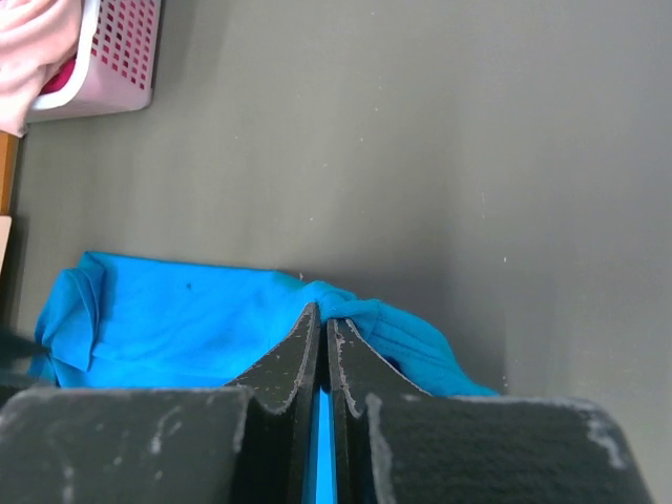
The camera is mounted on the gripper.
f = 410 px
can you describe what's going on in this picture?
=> a dark two-fingered gripper is at the bottom of the view, with its tips on a crumpled bright blue cloth lying on a plain grey surface. in the top left corner there's a pale plastic basket with holes in its side and pink fabric spilling over the edge. the rest of the grey surface is mostly empty.
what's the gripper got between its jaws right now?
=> it's pinching a piece of bright blue fabric.
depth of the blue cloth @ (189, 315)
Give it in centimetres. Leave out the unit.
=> 41.1
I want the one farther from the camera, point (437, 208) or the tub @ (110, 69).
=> tub @ (110, 69)
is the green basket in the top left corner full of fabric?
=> the basket there is actually pale pink rather than green, and it does have some fabric in it, though you can't see if it's full.
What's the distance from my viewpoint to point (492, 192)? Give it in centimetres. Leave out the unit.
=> 30.3
